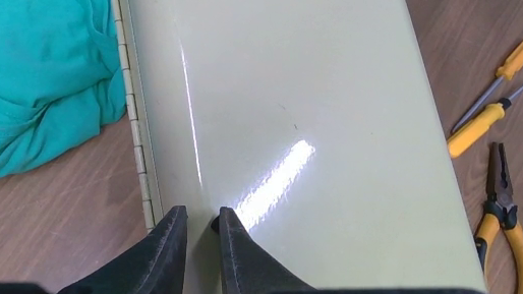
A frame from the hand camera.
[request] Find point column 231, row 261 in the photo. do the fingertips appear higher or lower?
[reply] higher
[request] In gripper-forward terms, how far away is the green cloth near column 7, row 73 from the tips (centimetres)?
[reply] around 16.4cm
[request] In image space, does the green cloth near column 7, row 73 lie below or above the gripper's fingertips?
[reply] above
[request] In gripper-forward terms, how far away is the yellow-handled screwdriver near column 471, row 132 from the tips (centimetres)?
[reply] around 20.1cm
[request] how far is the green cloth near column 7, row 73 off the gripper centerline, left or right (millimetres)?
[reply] left 153mm
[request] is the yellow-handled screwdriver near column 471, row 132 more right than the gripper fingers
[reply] yes
